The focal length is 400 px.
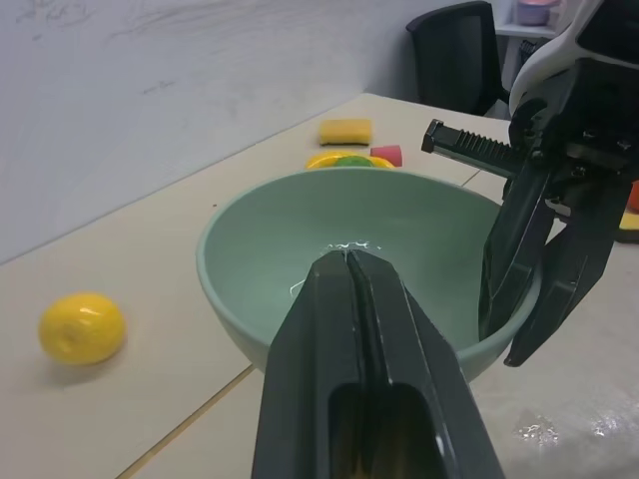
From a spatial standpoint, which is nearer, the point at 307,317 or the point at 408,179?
the point at 307,317

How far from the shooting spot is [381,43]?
0.855 m

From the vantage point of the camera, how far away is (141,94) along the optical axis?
565mm

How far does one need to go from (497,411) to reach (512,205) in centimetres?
22.9

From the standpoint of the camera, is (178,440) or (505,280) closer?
(505,280)

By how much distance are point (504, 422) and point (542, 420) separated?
0.097ft

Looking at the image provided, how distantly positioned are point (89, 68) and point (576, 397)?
0.646 m

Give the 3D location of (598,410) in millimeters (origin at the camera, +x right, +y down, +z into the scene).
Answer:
(213, 130, 296)

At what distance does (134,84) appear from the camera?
1.817 feet

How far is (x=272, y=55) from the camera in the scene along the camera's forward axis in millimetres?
689

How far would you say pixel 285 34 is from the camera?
0.690 m

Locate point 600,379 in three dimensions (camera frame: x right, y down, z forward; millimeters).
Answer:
(228, 113, 315)

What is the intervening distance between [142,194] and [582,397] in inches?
24.12

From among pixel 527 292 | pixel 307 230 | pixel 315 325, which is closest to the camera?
pixel 315 325

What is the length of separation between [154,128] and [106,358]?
38.3 cm

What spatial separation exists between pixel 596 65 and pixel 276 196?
0.440 feet

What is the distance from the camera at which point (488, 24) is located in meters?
0.987

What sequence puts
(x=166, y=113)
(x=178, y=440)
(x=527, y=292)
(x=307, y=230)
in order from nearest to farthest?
(x=527, y=292)
(x=307, y=230)
(x=178, y=440)
(x=166, y=113)

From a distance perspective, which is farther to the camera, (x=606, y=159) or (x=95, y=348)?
(x=95, y=348)

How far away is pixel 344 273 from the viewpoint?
0.252 ft

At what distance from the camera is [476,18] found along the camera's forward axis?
96.4 cm

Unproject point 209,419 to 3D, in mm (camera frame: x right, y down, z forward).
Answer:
(-83, 135, 295)

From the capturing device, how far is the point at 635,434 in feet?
0.923
